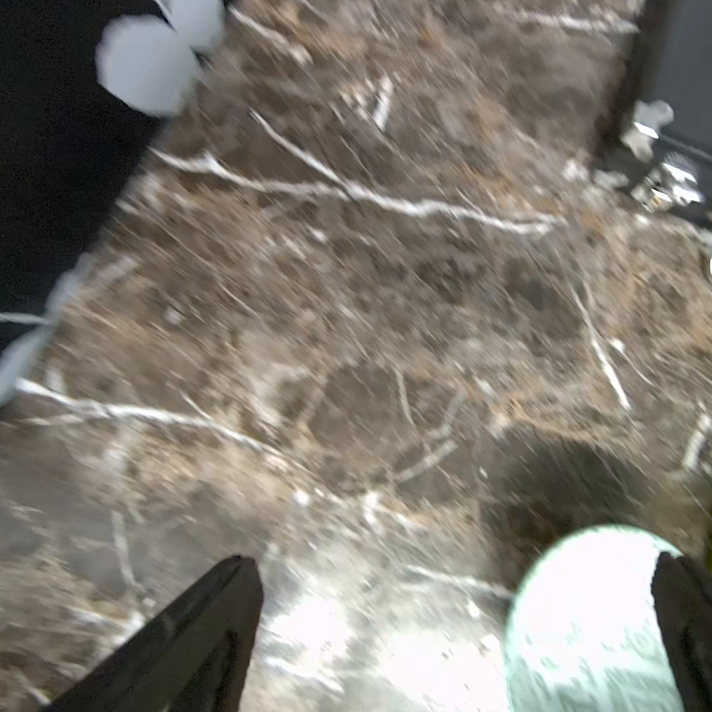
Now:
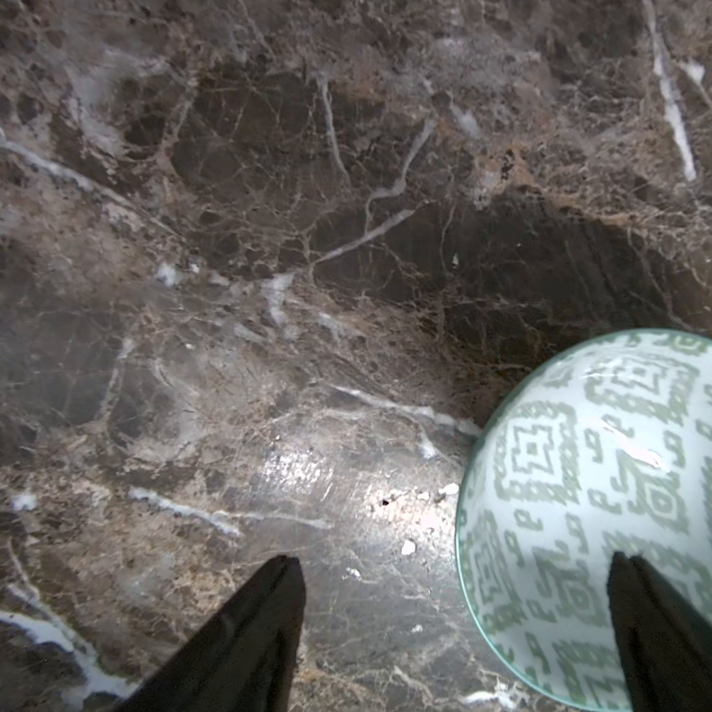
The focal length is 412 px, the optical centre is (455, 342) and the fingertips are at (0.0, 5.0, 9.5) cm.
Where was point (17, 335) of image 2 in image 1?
[202, 547]
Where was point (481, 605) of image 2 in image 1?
out of view
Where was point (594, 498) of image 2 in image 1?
[595, 643]
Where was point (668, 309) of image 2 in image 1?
[626, 493]
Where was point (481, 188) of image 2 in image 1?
[495, 425]
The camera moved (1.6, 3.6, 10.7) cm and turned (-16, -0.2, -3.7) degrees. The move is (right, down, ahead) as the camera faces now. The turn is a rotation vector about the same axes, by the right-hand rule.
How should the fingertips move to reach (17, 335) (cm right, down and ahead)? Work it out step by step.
Same point in image 1: (202, 547)
Lens distortion: small
With the camera's turn undone = (202, 547) rotated by (16, 0.2, 3.7) degrees = (217, 403)
Shift in x = 217 - 17 = 200 px
Pixels from centre = 217 - 455 = -238 px
Depth = (focal length * move right - pixels from centre * move ahead) / shift = (412 * 1.6 - (-238) * 10.7) / 200 = (659.2 - (-2546.6)) / 200 = 3205.8 / 200 = 16.0 cm
Right of the camera = (x - centre x) * depth / focal length = (17 - 455) * 16.0 / 412 = -17.0 cm
Down from the camera = (y - centre y) * depth / focal length = (335 - 342) * 16.0 / 412 = -0.3 cm
Offset = (right, down, depth) - fingertips = (-17.0, -0.3, 16.0) - (0.0, 5.0, 9.5) = (-17.0, -5.3, 6.5) cm
Is that point where the fingertips would close? no
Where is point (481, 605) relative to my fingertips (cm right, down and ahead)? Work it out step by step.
Same point in image 1: out of view, so can't triangulate
Estimated depth ~ 13.0 cm
Right of the camera ~ 0.8 cm
Down from the camera ~ 7.8 cm
Offset = (right, down, depth) - fingertips = (0.8, 7.8, 13.0) - (0.0, 5.0, 9.5) = (0.8, 2.8, 3.5) cm
Is that point where the fingertips would close? no
